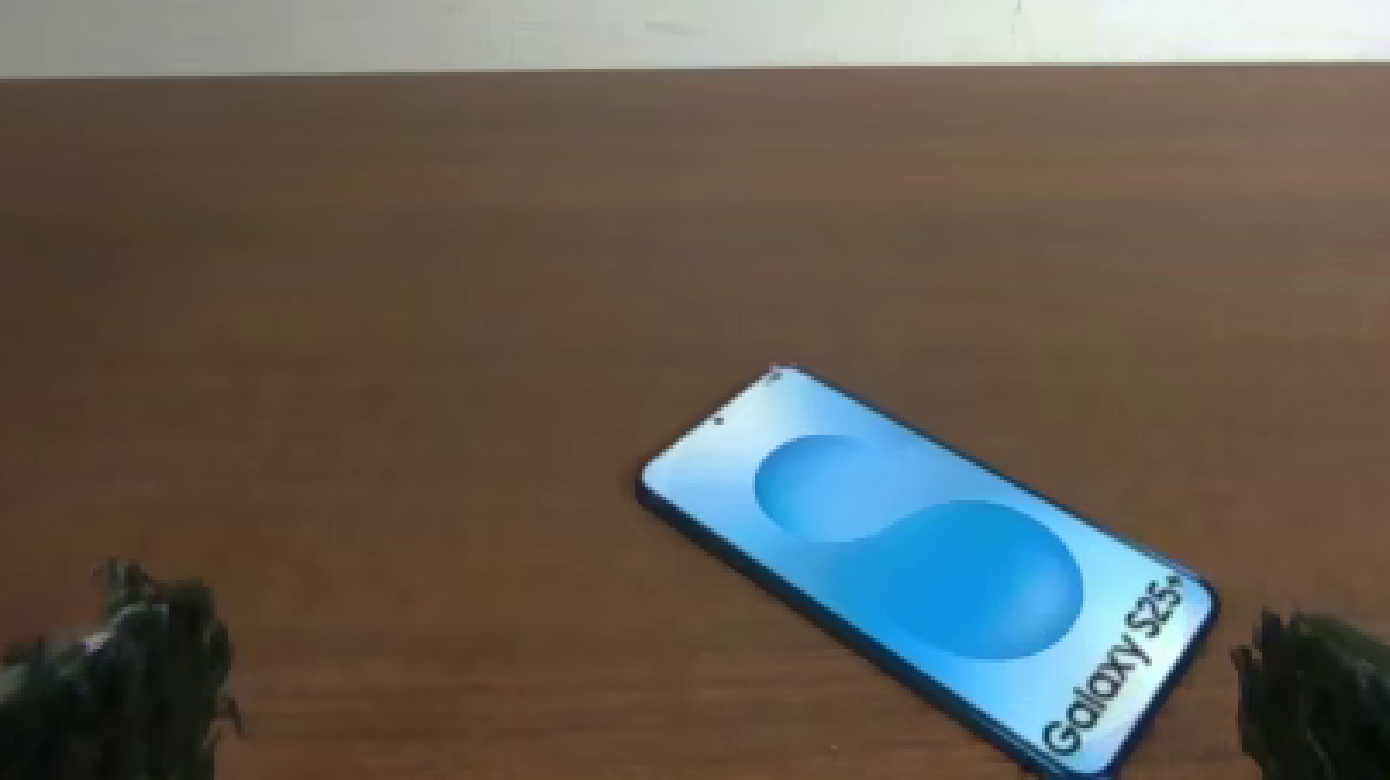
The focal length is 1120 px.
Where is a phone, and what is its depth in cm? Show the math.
Location: (998, 598)
Endpoints: (722, 412), (1158, 703)
Size in the image = sqrt((1158 - 722)^2 + (703 - 412)^2) = 524 px
True size ≈ 15.5 cm
Distance from the camera = focal length * true size / size in the image = 1120 * 15.5 / 524 = 33.1 cm
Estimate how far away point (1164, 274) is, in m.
0.45
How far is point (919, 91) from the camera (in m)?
0.59
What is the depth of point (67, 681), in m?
0.08
